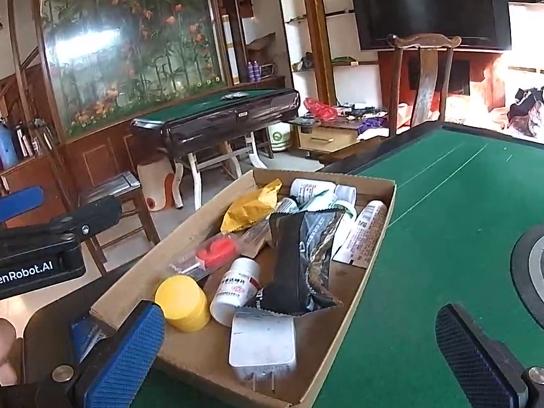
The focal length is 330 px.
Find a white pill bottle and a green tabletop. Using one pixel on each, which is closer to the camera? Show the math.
White pill bottle: at (236, 289), depth ~ 23.1 cm
Green tabletop: at (438, 215), depth ~ 35.7 cm
Depths: 23.1 < 35.7
Closer: white pill bottle
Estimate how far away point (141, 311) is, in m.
0.088
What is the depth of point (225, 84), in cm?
321.9
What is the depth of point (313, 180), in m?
0.402
